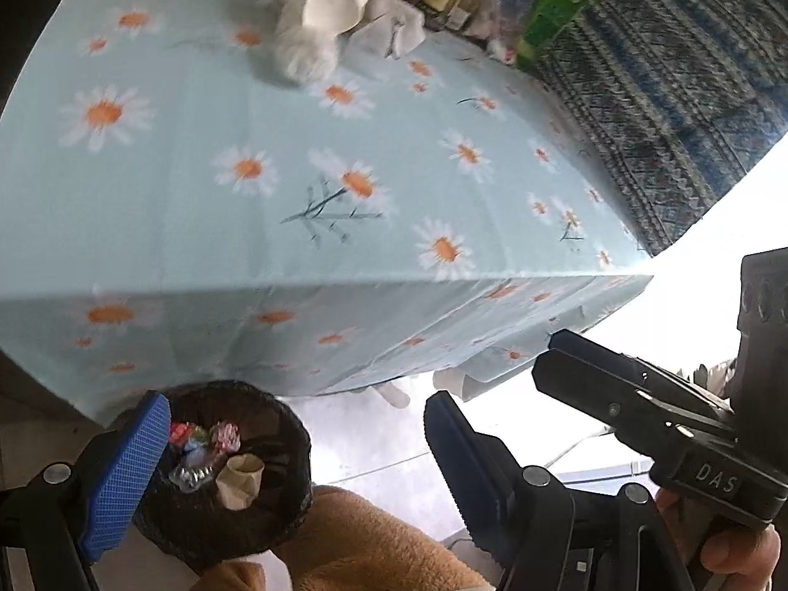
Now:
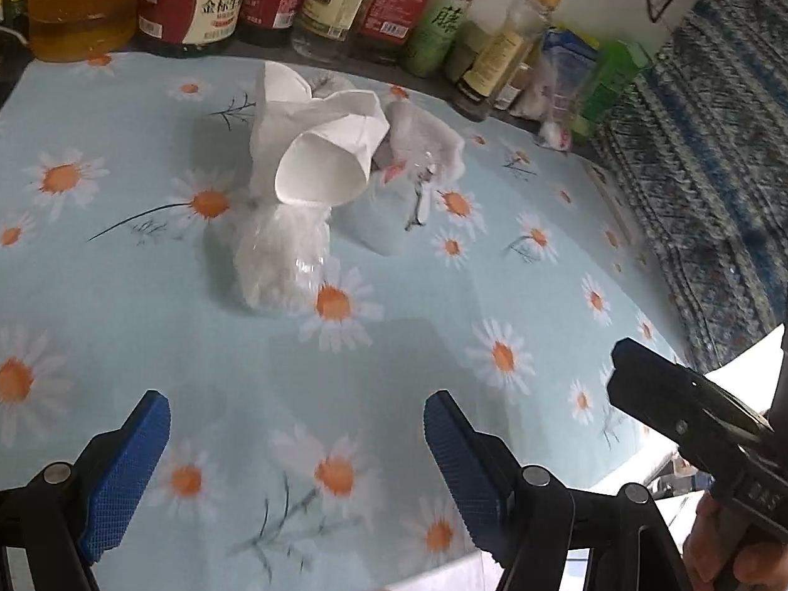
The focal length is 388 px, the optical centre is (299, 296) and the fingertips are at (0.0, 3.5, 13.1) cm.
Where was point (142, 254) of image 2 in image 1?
[205, 55]
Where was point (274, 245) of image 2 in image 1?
[305, 39]
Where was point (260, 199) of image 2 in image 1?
[288, 27]
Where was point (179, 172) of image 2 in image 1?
[222, 22]
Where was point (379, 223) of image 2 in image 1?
[364, 63]
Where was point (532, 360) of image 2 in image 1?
[491, 163]
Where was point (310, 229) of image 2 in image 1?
[327, 36]
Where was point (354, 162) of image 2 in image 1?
[353, 2]
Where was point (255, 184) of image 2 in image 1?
[282, 22]
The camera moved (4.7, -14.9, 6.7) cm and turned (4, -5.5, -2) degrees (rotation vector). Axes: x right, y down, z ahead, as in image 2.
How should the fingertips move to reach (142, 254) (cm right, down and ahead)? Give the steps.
In image 1: (205, 55)
Lens distortion: too large to triangulate
Depth by eye ≈ 20.8 cm
Right of the camera ≈ -9.0 cm
Down from the camera ≈ -2.4 cm
Offset = (right, down, depth) - fingertips = (-9.0, -2.4, 20.8) - (0.0, 3.5, 13.1) = (-9.0, -5.9, 7.7) cm
Between the fingers? no
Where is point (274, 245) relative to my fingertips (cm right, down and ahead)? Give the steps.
In image 1: (305, 39)
Lens distortion: too large to triangulate
Depth by eye ≈ 18.4 cm
Right of the camera = (x - centre x) × depth / focal length = (274 - 299) × 18.4 / 388 = -1.2 cm
Down from the camera = (y - centre y) × depth / focal length = (245 - 296) × 18.4 / 388 = -2.4 cm
Offset = (right, down, depth) - fingertips = (-1.2, -2.4, 18.4) - (0.0, 3.5, 13.1) = (-1.2, -5.9, 5.3) cm
Between the fingers? no
